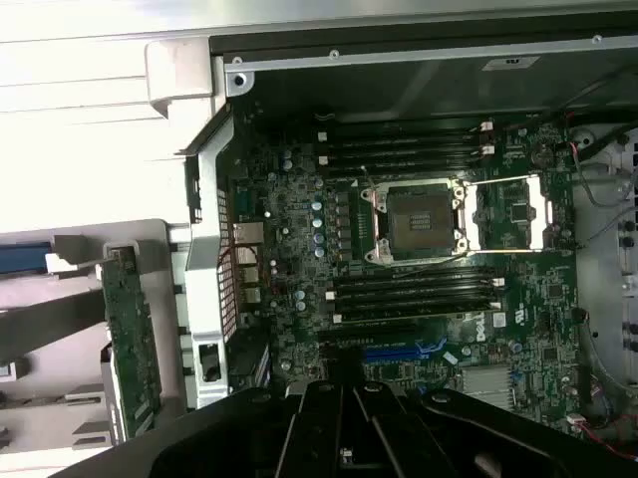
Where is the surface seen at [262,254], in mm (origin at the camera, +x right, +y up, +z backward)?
(-48, -9, -344)

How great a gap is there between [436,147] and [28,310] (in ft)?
1.12

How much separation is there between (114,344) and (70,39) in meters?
0.29

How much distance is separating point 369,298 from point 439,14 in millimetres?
268

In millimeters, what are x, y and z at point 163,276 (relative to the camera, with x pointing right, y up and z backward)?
(-145, -31, -369)

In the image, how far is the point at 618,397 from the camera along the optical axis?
363mm

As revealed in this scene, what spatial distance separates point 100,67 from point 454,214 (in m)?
0.36

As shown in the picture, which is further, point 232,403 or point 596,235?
point 596,235

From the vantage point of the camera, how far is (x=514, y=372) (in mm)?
359

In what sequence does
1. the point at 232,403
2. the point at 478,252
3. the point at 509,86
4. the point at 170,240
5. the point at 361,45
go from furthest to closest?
the point at 170,240 > the point at 478,252 > the point at 509,86 > the point at 361,45 > the point at 232,403

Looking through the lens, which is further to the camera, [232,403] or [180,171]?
[180,171]

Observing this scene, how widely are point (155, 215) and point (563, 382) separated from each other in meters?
0.41

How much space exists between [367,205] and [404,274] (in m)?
0.07

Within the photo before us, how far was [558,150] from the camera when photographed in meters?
0.35

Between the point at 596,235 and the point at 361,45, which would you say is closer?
the point at 361,45

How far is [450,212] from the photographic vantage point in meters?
0.35

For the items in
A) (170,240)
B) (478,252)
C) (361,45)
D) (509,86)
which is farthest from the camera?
(170,240)

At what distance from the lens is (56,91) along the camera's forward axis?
1.201 feet

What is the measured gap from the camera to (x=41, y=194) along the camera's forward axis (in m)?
0.37

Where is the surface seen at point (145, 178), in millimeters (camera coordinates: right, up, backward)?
(-163, 61, -369)

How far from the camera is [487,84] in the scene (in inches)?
10.90

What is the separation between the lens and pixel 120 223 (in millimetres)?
366

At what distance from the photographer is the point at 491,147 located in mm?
336
